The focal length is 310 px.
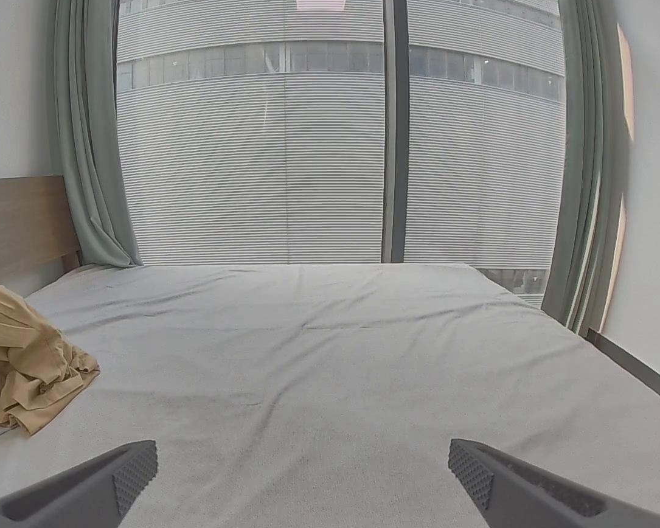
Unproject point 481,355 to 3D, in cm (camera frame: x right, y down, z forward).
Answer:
(35.1, 20.4, 67.3)

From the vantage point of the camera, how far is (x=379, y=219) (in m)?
1.61

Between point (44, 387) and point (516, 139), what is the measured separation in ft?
6.61

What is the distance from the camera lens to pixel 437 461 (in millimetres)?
383

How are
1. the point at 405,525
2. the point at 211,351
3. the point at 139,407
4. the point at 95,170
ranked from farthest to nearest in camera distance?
the point at 95,170 → the point at 211,351 → the point at 139,407 → the point at 405,525

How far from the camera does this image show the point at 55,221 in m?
1.17

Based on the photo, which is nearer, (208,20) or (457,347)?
(457,347)

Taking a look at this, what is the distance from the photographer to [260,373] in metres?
0.59

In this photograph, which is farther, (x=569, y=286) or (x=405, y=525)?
(x=569, y=286)

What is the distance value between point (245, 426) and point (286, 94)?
4.786ft

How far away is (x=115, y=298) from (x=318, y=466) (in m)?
0.94

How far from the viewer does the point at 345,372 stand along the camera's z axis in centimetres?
61.1

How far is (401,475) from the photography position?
361mm

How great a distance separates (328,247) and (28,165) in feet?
4.95

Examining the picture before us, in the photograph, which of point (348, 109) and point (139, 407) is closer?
point (139, 407)

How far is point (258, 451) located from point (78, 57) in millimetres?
1767

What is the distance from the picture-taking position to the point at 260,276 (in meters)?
1.26

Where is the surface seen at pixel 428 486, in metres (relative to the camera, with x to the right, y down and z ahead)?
(0.133, 0.282, 0.343)

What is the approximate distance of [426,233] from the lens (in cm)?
152.9

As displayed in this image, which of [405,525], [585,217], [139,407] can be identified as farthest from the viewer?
[585,217]

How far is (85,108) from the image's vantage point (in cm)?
114.0

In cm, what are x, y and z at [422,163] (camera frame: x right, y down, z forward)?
(44.1, -47.5, 145.2)

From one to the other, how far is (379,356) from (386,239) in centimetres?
96.2
